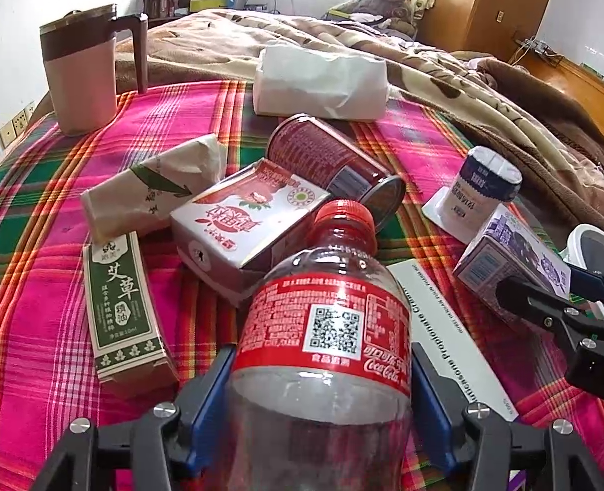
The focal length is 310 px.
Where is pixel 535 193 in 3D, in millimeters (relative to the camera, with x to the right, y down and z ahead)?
(467, -117, 491)

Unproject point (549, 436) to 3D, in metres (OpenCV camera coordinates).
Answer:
(0.067, 0.050, 0.051)

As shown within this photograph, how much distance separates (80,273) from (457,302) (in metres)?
0.23

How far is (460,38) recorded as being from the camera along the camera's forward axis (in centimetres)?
149.8

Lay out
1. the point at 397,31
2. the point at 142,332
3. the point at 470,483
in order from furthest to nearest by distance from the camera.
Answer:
the point at 397,31 → the point at 142,332 → the point at 470,483

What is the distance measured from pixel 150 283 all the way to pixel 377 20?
243.5 cm

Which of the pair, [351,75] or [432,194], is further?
[351,75]

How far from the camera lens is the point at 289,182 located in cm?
17.0

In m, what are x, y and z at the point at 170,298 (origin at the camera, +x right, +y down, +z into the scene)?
(-0.068, 0.026, 0.148)

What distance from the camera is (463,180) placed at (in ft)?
0.63

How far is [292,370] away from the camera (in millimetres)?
77

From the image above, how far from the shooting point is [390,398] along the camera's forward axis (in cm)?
7.5

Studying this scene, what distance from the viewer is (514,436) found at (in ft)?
0.19

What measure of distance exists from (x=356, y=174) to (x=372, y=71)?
0.18m

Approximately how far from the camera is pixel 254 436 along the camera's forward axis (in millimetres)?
70

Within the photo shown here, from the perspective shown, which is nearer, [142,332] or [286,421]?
[286,421]

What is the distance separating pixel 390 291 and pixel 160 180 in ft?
0.39

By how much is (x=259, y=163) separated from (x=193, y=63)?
1.601 feet

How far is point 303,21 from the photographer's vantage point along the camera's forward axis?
1.03 meters

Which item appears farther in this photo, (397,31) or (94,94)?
(397,31)

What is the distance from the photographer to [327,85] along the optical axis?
0.27 metres

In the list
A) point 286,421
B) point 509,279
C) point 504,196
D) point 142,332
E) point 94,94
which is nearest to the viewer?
point 286,421

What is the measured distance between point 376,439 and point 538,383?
5.89 inches
